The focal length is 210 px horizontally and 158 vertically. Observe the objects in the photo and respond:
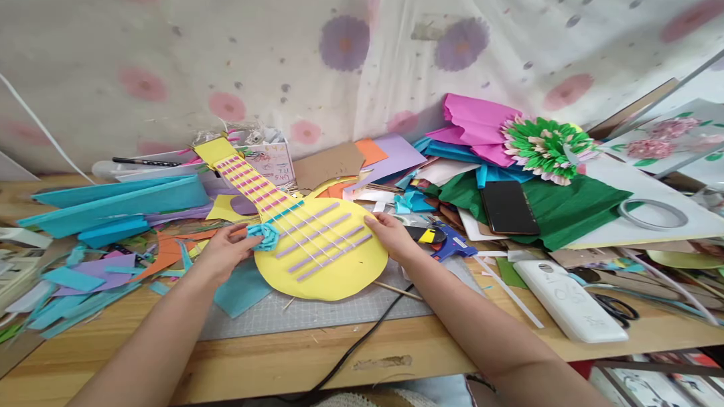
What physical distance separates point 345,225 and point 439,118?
43.8cm

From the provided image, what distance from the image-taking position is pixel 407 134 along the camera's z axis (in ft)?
1.921

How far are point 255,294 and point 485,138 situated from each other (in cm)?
60.3

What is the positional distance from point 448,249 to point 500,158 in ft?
0.922

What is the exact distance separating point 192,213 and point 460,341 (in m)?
0.542

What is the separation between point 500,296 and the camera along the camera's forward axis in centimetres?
36.0

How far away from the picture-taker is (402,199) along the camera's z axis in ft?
1.632

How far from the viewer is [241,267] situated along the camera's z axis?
331 millimetres

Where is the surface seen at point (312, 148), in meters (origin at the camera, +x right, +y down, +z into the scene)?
(-0.133, -0.192, 0.565)

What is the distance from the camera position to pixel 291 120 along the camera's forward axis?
0.498 metres

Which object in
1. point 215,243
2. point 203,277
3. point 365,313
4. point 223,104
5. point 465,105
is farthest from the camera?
point 465,105

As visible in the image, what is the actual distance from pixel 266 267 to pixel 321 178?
11.60 inches

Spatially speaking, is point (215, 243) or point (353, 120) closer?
point (215, 243)

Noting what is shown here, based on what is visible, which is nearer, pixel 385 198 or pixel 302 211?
pixel 302 211

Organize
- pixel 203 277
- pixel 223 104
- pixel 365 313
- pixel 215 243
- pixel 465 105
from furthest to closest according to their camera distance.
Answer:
pixel 465 105
pixel 223 104
pixel 365 313
pixel 215 243
pixel 203 277

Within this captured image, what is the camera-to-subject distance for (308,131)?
1.729ft

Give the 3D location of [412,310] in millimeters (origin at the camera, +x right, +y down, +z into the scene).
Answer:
(76, 217, 318)

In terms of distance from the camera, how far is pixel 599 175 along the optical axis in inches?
20.00

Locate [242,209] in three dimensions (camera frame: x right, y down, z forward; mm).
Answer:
(-257, 18, 432)

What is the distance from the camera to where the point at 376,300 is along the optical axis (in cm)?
32.4

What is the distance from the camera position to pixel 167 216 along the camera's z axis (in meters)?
0.394

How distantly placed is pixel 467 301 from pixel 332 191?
36.8cm

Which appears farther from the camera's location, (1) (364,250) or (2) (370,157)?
(2) (370,157)
